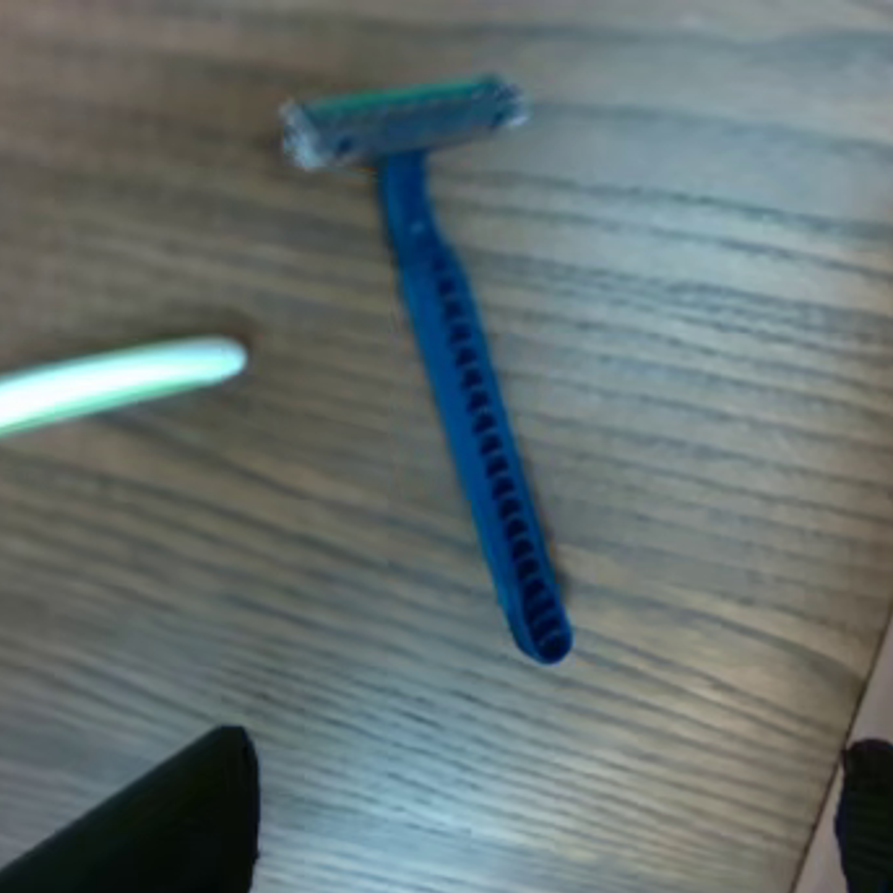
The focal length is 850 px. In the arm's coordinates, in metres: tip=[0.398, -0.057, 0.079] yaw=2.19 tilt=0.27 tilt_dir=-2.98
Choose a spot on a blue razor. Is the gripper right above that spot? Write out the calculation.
Blue razor: at (378, 128)
Where the gripper would land: (505, 548)
Offset right in the image ~ -0.023 m
Offset up in the image ~ 0.080 m
Image right, in the arm's axes = (cos(yaw), sin(yaw)) = (cos(2.19), sin(2.19)) = (-0.580, 0.814)
Image up, in the arm's axes = (-sin(yaw), cos(yaw)) = (-0.814, -0.580)
Move = offset right * image right + offset up * image up = -0.023 * (-0.580, 0.814) + 0.080 * (-0.814, -0.580) = (-0.052, -0.065) m
Target = tip + move = (0.398, -0.057) + (-0.052, -0.065) = (0.346, -0.122) m
Length of the move = sqrt((-0.052)**2 + (-0.065)**2) = 0.083 m
Lined up (within 0.02 m)? 0.083 >= 0.02, so no
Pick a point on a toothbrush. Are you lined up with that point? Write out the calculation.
Toothbrush: at (42, 394)
Where the gripper would land: (505, 548)
Offset right in the image ~ -0.088 m
Offset up in the image ~ 0.032 m
Image right, in the arm's axes = (cos(yaw), sin(yaw)) = (cos(2.19), sin(2.19)) = (-0.580, 0.814)
Image up, in the arm's axes = (-sin(yaw), cos(yaw)) = (-0.814, -0.580)
Move = offset right * image right + offset up * image up = -0.088 * (-0.580, 0.814) + 0.032 * (-0.814, -0.580) = (0.025, -0.090) m
Target = tip + move = (0.398, -0.057) + (0.025, -0.090) = (0.423, -0.147) m
Length of the move = sqrt(0.025**2 + (-0.090)**2) = 0.093 m
Lined up (within 0.02 m)? 0.093 >= 0.02, so no
